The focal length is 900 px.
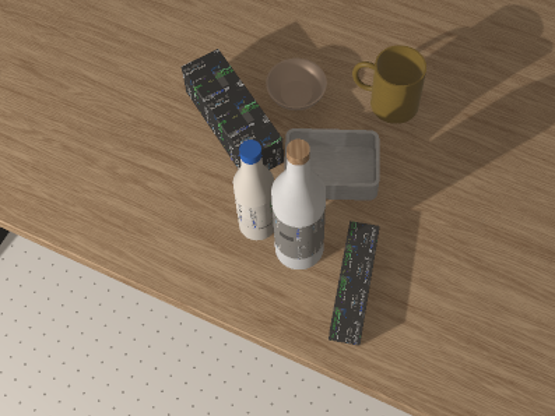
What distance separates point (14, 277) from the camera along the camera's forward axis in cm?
240.8

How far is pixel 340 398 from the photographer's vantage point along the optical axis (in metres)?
2.236

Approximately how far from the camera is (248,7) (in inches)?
64.32

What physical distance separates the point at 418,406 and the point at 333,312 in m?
0.180

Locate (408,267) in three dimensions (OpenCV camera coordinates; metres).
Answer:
(0.203, 0.092, 1.391)

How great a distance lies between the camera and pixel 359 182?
1458 mm

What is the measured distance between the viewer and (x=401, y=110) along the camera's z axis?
1476 mm

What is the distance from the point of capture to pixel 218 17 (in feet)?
5.331

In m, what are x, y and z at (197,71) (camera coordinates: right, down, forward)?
(-0.132, -0.225, 1.477)

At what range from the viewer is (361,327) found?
4.297ft

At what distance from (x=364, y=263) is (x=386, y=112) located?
281 millimetres

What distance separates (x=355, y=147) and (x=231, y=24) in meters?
0.341

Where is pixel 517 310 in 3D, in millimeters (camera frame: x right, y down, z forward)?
(363, 155, 1354)

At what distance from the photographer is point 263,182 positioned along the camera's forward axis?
1.281 metres

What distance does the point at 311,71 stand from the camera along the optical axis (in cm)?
153.9

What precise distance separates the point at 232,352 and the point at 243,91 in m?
1.009

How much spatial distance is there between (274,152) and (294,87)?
0.544 ft
